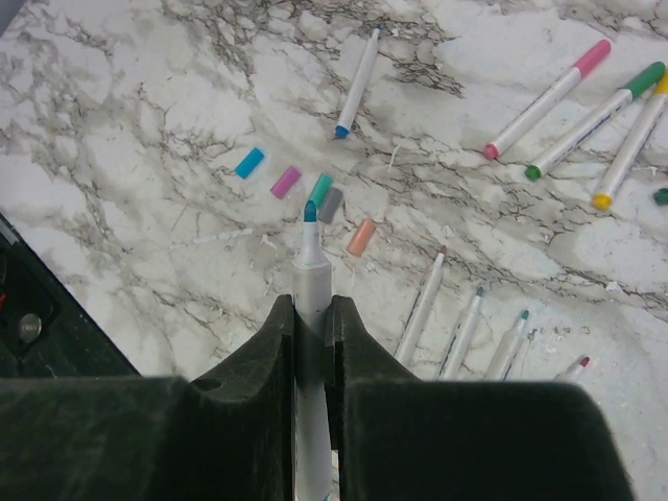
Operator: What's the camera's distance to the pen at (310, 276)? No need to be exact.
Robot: The distance between the lens and the pen at (310, 276) is 14 cm.
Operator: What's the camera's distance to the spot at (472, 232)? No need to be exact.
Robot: The distance between the lens and the spot at (472, 232) is 33 cm.
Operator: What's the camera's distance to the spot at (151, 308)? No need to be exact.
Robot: The distance between the lens and the spot at (151, 308) is 40 cm.
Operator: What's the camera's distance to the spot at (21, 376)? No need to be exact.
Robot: The distance between the lens and the spot at (21, 376) is 42 cm.
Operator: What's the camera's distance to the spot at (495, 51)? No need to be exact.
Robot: The distance between the lens and the spot at (495, 51) is 34 cm.
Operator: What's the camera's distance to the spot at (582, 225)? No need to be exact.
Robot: The distance between the lens and the spot at (582, 225) is 30 cm.
